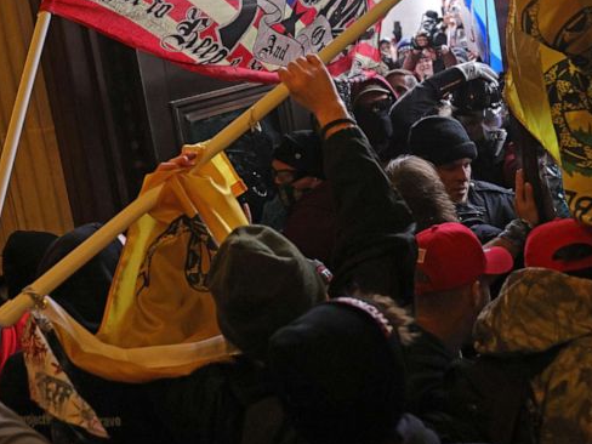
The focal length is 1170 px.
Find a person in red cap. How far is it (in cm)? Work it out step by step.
Location: (449, 329)
Endpoints: (444, 440), (454, 222)
Apparent span = √((454 - 444)² + (440 - 222)²) = 218 px
True span ≈ 54.6 cm
Depth = focal length × true span / apparent span = 1170 × 54.6 / 218 = 293.0 cm
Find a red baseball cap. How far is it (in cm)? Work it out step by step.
Location: (455, 259)
Endpoints: (419, 260), (513, 260)
Apparent span = 513 - 419 = 94 px
True span ≈ 23.7 cm
Depth = focal length × true span / apparent span = 1170 × 23.7 / 94 = 295.0 cm
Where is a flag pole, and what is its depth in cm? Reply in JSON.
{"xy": [229, 131], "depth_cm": 295.9}
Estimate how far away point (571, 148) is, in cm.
268.3
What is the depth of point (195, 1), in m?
3.569
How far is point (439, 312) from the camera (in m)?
2.934
